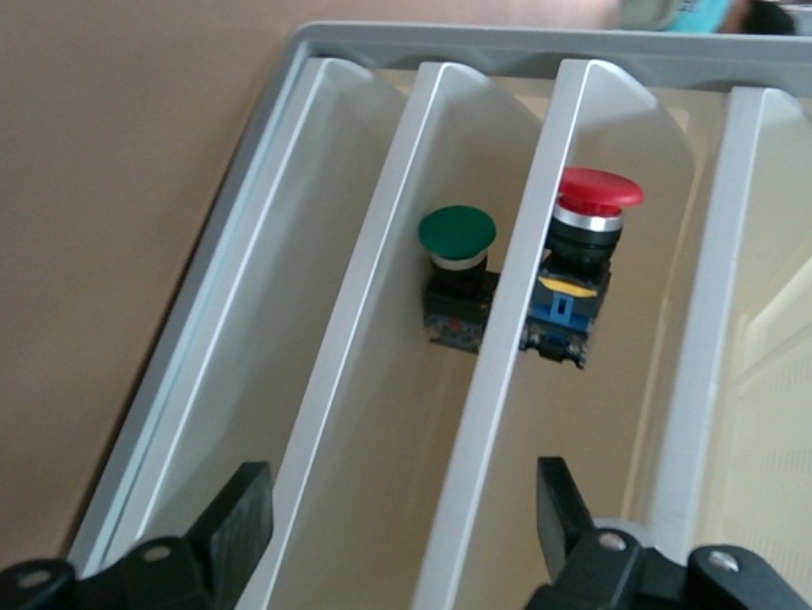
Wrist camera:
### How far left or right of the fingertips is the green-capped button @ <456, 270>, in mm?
right 18 millimetres

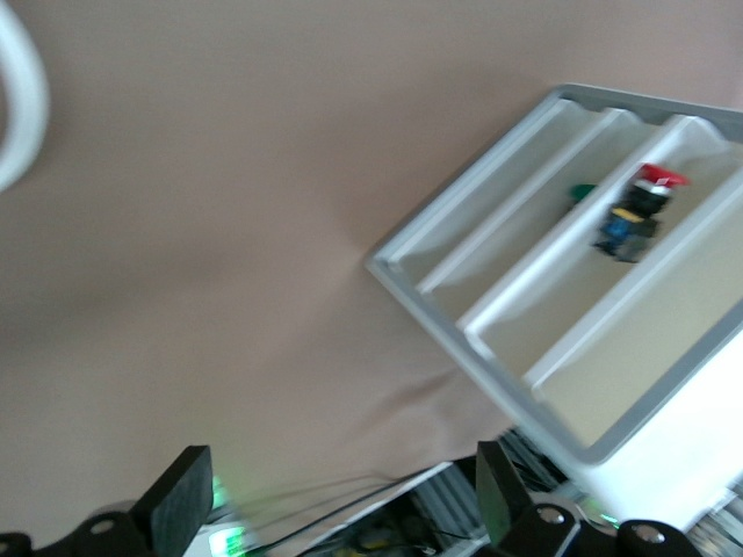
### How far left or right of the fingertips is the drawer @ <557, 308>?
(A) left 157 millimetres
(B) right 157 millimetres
B

